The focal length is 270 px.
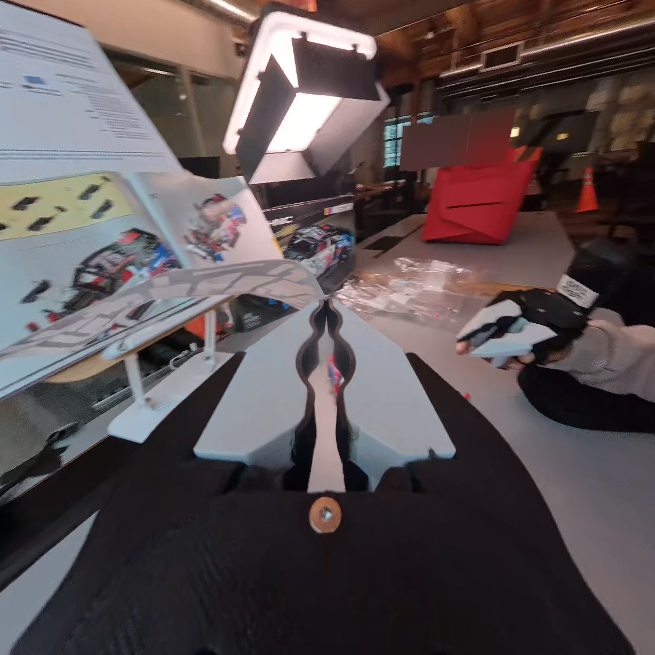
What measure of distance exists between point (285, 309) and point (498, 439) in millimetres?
675

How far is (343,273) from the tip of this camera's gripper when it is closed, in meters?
0.678

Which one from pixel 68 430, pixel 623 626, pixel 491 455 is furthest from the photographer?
pixel 68 430

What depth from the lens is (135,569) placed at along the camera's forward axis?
4.3cm

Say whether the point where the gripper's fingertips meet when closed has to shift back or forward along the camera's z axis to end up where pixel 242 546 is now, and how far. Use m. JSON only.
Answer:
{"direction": "back", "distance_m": 0.107}

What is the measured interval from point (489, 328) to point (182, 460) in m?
0.351

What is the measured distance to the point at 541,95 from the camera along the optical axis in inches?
188.20

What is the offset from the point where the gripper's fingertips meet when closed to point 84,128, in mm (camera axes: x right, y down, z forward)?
(-326, -253, 216)

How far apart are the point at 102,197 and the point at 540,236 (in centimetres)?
132.1

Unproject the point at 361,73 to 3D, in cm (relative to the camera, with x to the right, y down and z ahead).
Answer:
(5.5, -41.6, 45.0)

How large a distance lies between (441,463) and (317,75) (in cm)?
52.7

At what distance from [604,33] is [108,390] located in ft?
25.527

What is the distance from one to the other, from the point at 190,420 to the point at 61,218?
389 millimetres

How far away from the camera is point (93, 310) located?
181 mm

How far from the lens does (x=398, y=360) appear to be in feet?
0.303

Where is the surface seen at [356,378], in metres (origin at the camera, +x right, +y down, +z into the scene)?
(0.009, 0.016, 0.086)

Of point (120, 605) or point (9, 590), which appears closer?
point (120, 605)

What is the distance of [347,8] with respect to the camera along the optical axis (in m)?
3.256

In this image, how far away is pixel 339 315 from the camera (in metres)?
0.118

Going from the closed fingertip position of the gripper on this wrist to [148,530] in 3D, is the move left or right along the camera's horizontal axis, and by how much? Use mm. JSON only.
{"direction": "left", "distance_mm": 33}

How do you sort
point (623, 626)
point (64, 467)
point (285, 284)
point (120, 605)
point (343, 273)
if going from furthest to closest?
1. point (343, 273)
2. point (64, 467)
3. point (623, 626)
4. point (285, 284)
5. point (120, 605)

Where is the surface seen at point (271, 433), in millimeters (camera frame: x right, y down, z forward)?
(-14, 26, 69)

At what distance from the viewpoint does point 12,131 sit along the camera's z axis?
1.015ft

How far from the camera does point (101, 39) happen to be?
266.9cm

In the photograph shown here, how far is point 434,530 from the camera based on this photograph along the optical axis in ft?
0.158

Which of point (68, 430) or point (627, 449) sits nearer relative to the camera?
point (627, 449)

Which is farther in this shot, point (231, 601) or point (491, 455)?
point (491, 455)
